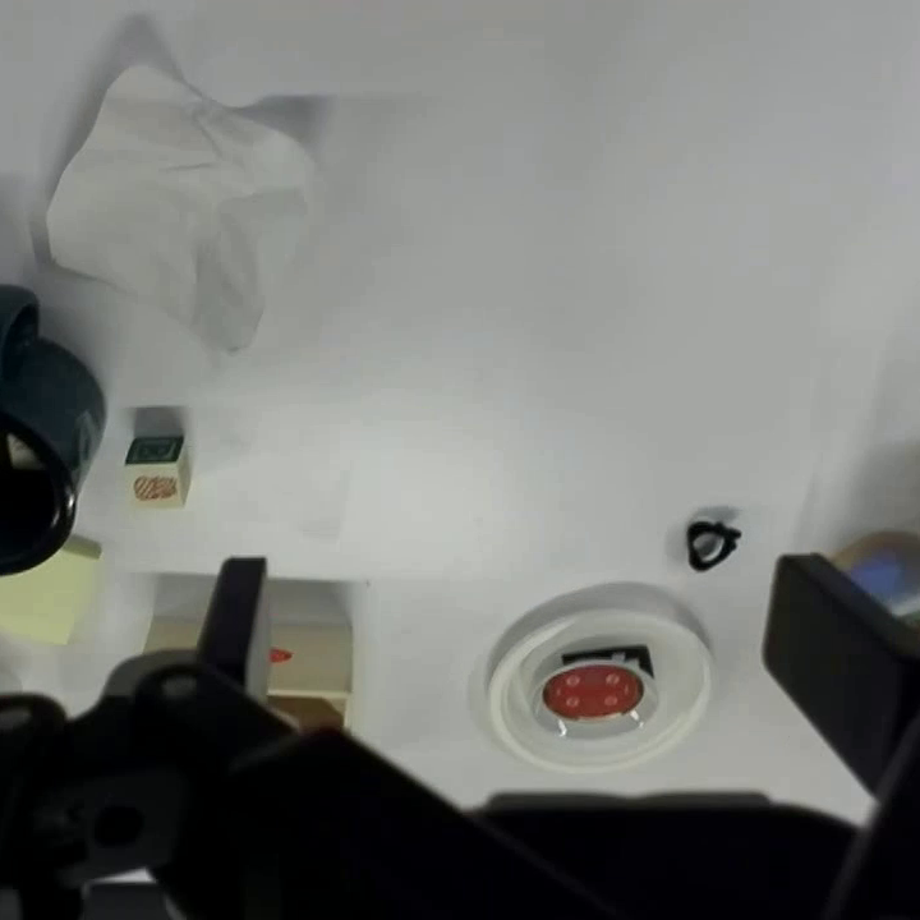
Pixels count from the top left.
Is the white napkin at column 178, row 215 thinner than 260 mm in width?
Yes.
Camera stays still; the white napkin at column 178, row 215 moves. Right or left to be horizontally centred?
Right.
